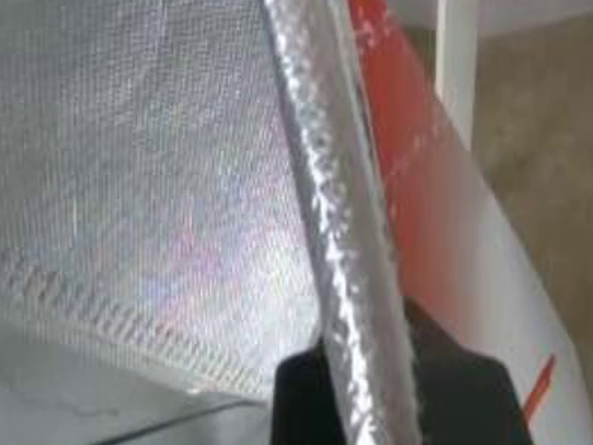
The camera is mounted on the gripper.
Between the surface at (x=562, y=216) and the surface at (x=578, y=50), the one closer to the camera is the surface at (x=562, y=216).
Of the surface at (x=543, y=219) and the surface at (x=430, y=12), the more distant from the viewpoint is the surface at (x=430, y=12).
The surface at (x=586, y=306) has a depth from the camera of 39.0 in.
